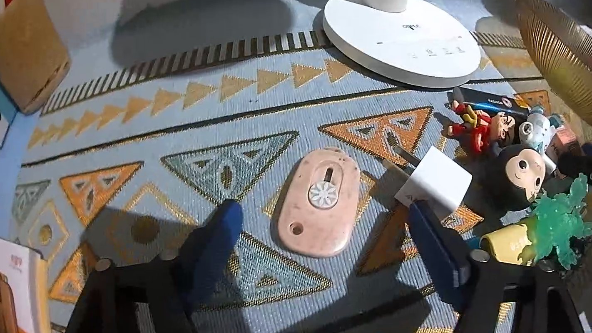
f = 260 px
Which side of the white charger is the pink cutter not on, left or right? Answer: Right
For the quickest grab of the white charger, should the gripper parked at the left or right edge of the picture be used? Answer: Right
